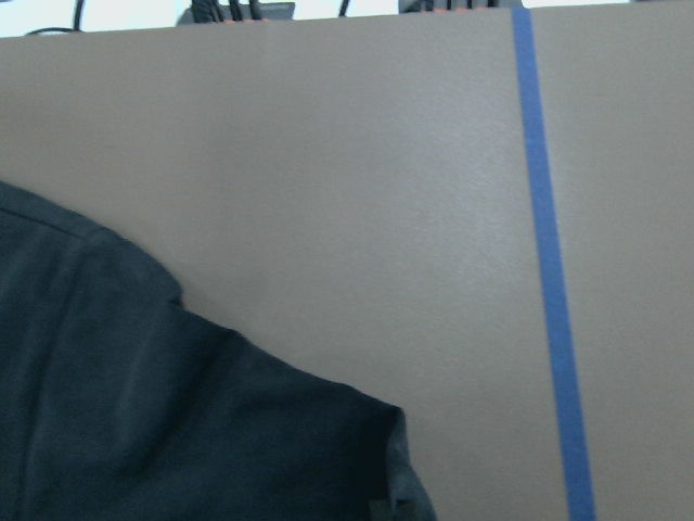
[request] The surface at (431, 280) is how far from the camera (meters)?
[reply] 0.222
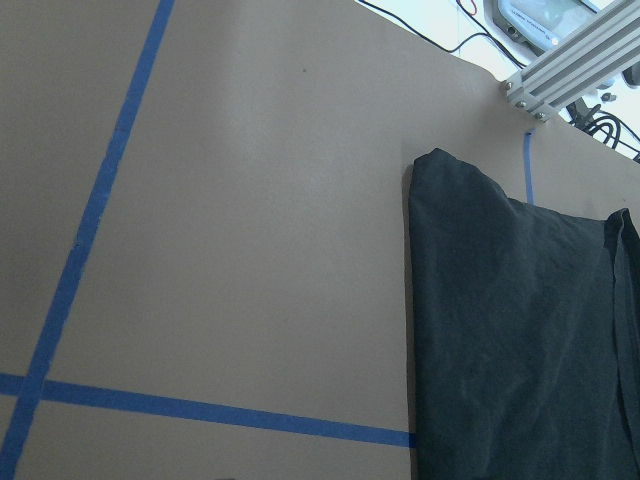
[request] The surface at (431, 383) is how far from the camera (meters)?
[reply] 0.361
